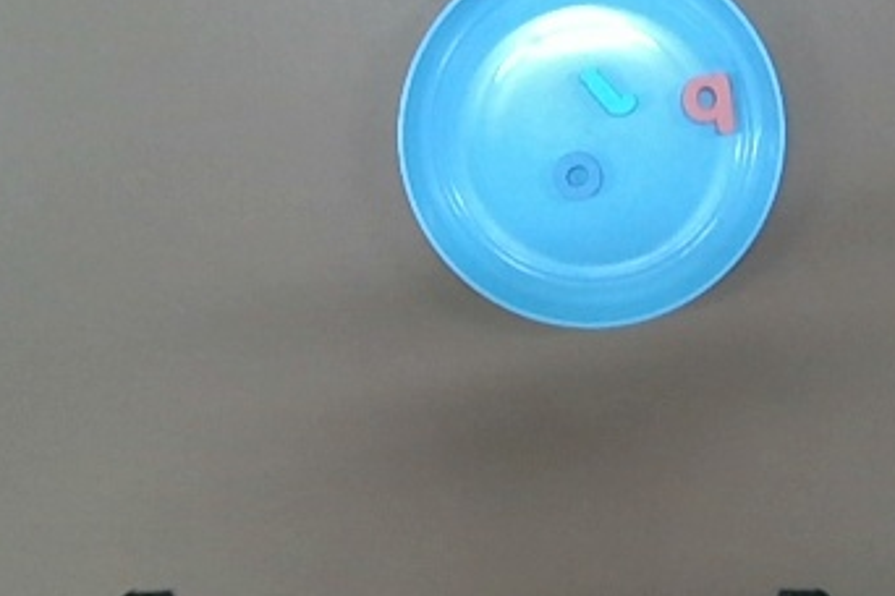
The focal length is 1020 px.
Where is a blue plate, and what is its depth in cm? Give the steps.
Location: (485, 220)
Edges: (399, 135), (786, 135)
Size in pixels = 786 - 399 = 387 px
True size: about 19.8 cm
Distance from the camera = focal length * true size / size in pixels = 1020 * 19.8 / 387 = 52.2 cm
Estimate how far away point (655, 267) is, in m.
0.541
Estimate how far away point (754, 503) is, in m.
0.574
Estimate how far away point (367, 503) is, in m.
0.586
